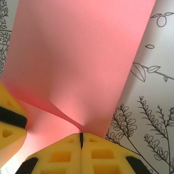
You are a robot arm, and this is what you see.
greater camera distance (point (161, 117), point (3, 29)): Point (3, 29)
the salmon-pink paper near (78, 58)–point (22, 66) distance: 4.8 cm
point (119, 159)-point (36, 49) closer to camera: Point (119, 159)
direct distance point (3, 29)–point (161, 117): 13.1 cm
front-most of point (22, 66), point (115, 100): Point (115, 100)
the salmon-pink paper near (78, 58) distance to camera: 9.1 cm
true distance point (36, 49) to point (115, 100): 6.7 cm
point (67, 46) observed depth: 9.3 cm
